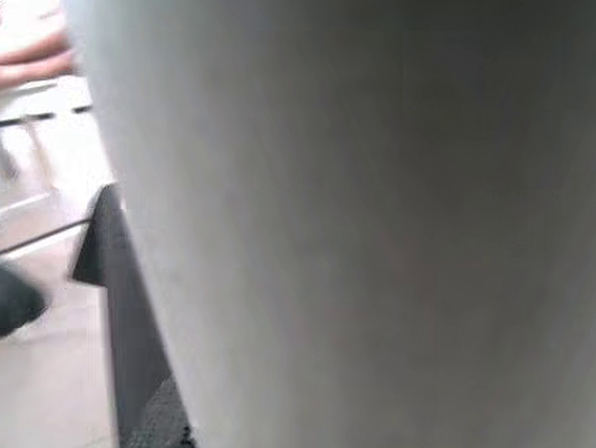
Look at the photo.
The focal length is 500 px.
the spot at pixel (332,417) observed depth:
49mm
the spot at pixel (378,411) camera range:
47mm
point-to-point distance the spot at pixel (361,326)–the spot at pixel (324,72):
21mm
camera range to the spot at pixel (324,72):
36mm
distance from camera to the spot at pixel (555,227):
39mm
